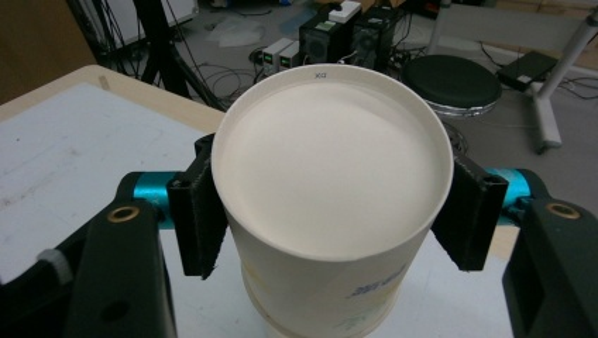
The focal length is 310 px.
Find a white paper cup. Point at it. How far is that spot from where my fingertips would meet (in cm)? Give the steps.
Where the fingertips would meet: at (322, 192), depth ≈ 11.2 cm
White paper cup: at (333, 155), depth ≈ 9.1 cm
Forward = object depth - fingertip depth = 9.1 - 11.2 = -2.1 cm
Right of the fingertips ≈ 0.1 cm
Down from the fingertips ≈ -1.2 cm
Distance = sqrt(forward^2 + right^2 + down^2) = sqrt((-2.1)^2 + 0.1^2 + (-1.2)^2) = 2.4 cm
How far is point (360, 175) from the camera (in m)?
0.09
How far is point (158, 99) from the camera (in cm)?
56.2
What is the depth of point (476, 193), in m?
0.08
